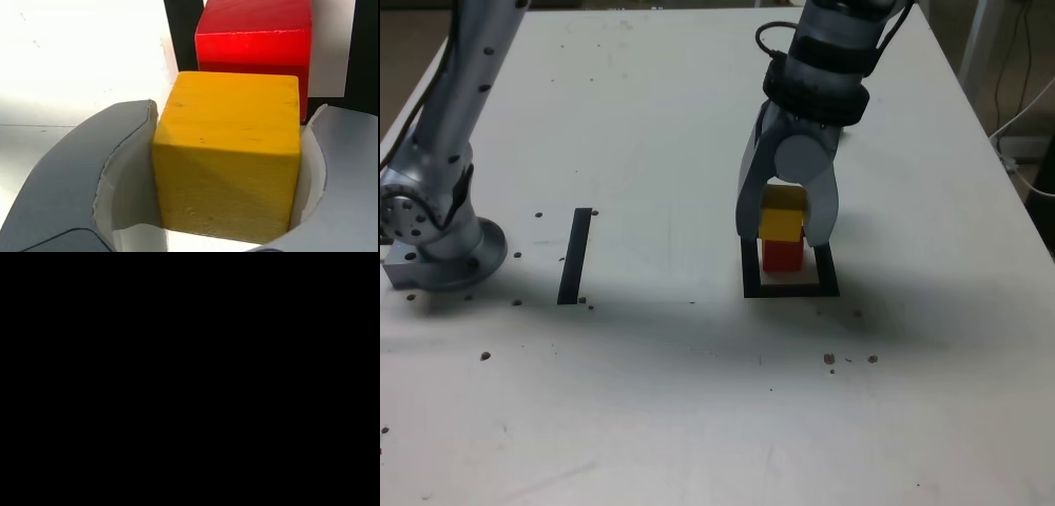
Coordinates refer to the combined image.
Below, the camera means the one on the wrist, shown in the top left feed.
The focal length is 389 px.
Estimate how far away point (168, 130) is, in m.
0.11
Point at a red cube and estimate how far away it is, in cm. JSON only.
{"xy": [256, 22], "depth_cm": 13.5}
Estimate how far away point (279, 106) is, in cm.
10.8
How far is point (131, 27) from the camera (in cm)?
18.9
